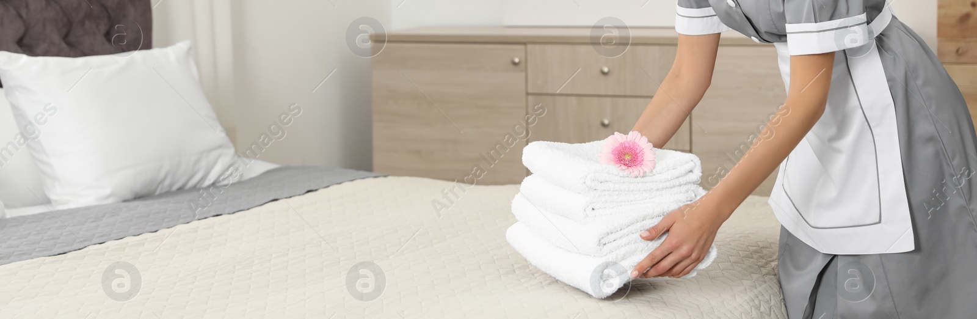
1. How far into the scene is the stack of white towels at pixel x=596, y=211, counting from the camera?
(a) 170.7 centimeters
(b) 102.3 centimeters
a
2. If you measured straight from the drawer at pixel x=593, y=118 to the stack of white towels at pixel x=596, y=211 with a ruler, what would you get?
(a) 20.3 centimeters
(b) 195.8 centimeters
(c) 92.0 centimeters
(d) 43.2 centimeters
b
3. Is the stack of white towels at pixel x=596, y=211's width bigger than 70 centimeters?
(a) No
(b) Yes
a
